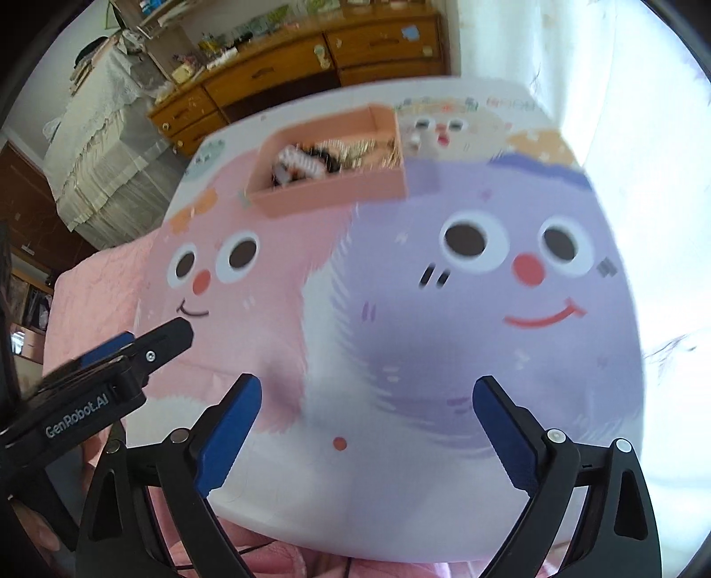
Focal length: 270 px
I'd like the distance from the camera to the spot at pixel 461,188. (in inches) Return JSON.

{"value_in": 10.4}

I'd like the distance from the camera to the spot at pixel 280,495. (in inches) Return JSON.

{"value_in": 8.1}

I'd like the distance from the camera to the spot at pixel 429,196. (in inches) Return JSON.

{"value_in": 10.6}

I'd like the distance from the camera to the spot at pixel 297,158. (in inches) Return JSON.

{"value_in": 10.1}

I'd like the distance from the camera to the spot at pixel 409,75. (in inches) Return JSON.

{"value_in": 25.9}

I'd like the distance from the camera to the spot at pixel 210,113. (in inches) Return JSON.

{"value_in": 30.4}

